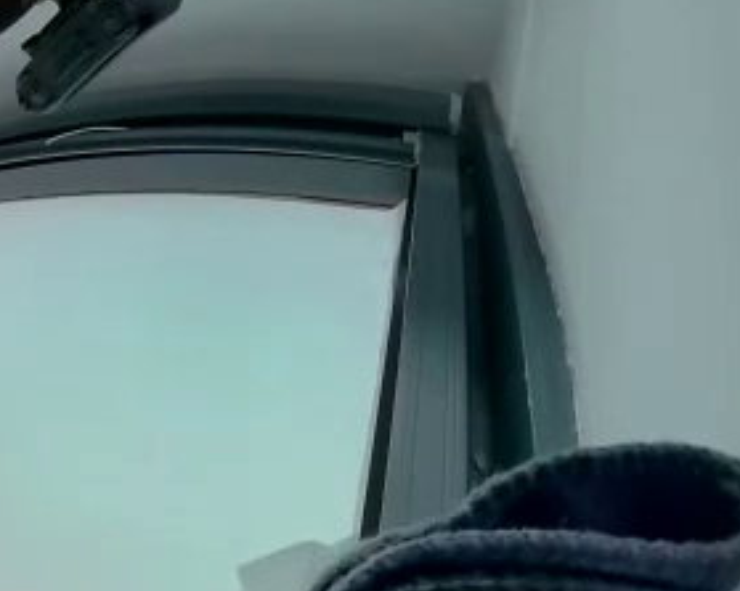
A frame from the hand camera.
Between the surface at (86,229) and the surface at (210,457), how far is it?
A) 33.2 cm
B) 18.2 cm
A)

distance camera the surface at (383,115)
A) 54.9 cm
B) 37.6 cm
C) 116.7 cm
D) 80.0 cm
B)

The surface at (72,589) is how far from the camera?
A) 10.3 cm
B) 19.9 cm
B)

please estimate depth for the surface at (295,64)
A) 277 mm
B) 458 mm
B)

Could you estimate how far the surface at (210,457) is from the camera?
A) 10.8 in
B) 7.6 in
A)

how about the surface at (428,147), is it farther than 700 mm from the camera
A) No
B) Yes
A)

